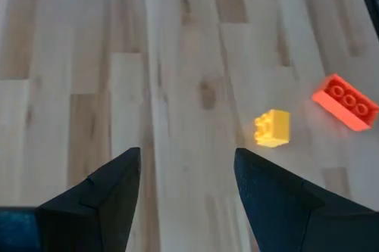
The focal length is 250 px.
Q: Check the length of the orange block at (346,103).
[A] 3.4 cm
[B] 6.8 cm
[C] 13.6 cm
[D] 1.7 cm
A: B
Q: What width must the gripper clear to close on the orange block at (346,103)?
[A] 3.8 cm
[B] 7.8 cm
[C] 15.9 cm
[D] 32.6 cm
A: A
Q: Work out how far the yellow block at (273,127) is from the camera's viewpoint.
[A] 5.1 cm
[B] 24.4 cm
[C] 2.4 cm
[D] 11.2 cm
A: B
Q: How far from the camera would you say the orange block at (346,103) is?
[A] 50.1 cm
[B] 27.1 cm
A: B
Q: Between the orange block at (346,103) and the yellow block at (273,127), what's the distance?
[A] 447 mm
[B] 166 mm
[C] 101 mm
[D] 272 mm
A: C
